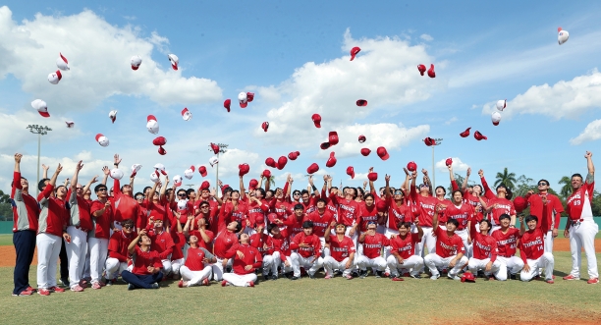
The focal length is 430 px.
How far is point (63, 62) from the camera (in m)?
9.109
